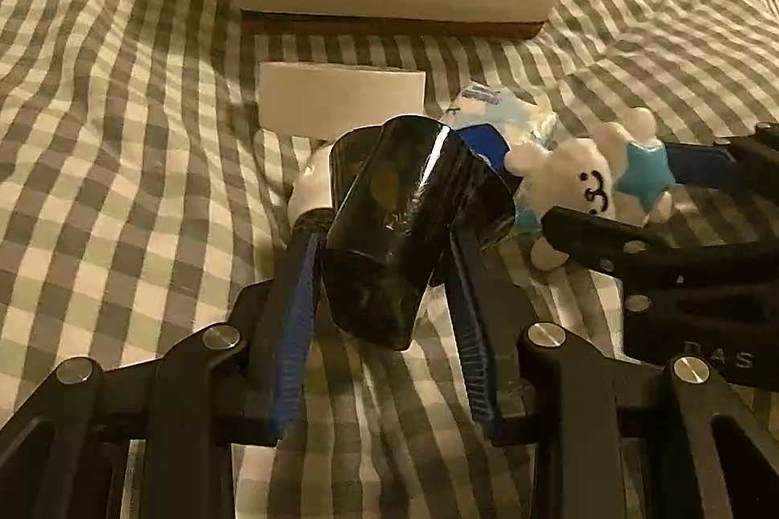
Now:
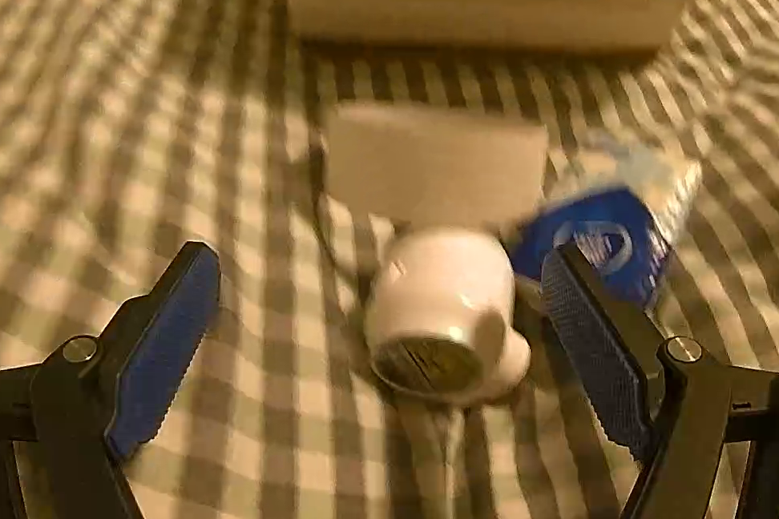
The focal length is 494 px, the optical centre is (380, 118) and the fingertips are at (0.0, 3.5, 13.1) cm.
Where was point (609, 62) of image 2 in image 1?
[495, 34]
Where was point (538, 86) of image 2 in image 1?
[433, 53]
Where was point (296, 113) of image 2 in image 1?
[235, 77]
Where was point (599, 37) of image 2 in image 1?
[486, 14]
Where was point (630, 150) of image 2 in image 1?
[500, 98]
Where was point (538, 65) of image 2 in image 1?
[434, 36]
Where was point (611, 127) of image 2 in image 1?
[492, 85]
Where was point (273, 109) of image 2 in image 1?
[218, 74]
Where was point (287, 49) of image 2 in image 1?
[229, 23]
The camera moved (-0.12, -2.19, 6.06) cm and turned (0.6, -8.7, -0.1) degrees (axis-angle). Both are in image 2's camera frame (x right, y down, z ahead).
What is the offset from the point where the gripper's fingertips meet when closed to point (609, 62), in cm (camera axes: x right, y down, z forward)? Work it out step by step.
Same point in image 1: (495, 34)
Lens distortion: too large to triangulate
Depth ≈ 25.4 cm
Right of the camera ≈ 12.8 cm
Down from the camera ≈ -3.2 cm
From the fingertips = (right, down, depth) - fingertips = (12.8, -3.2, 25.4) - (0.0, 3.5, 13.1) = (12.8, -6.7, 12.3) cm
Between the fingers? no
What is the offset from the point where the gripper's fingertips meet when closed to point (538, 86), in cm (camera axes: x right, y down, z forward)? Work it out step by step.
Same point in image 1: (433, 53)
Lens distortion: too large to triangulate
Depth ≈ 24.7 cm
Right of the camera ≈ 8.2 cm
Down from the camera ≈ -1.7 cm
From the fingertips = (right, down, depth) - fingertips = (8.2, -1.7, 24.7) - (0.0, 3.5, 13.1) = (8.2, -5.2, 11.6) cm
Between the fingers? no
